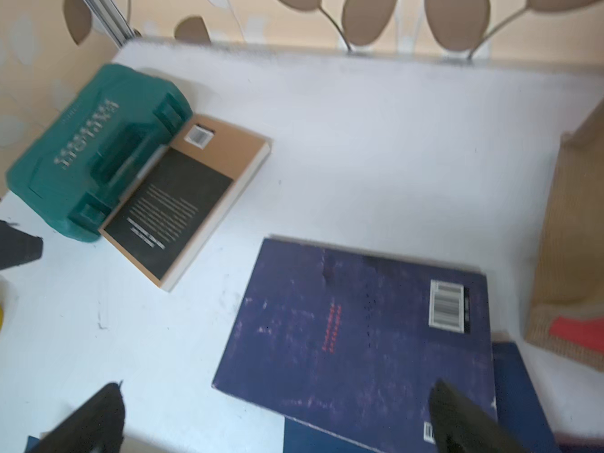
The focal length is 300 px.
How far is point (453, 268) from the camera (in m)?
0.279
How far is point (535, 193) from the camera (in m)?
0.293
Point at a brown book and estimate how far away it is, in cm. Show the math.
Location: (161, 224)
Edge pixels: (132, 262), (233, 126)
Size in pixels = √((233 − 132)² + (262 − 126)²) = 169 px
Physical size ≈ 21.8 cm
Depth = focal length × physical size / size in pixels = 300 × 21.8 / 169 = 38.7 cm
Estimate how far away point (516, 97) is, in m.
0.346
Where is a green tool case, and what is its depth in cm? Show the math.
Location: (80, 165)
Edge pixels: (43, 218), (150, 76)
Size in pixels = √((150 − 43)² + (218 − 76)²) = 178 px
Physical size ≈ 24.9 cm
Depth = focal length × physical size / size in pixels = 300 × 24.9 / 178 = 42.0 cm
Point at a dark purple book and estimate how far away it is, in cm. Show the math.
Location: (351, 329)
Edge pixels: (340, 437), (403, 262)
Size in pixels = √((403 − 340)² + (437 − 262)²) = 186 px
Physical size ≈ 15.1 cm
Depth = focal length × physical size / size in pixels = 300 × 15.1 / 186 = 24.4 cm
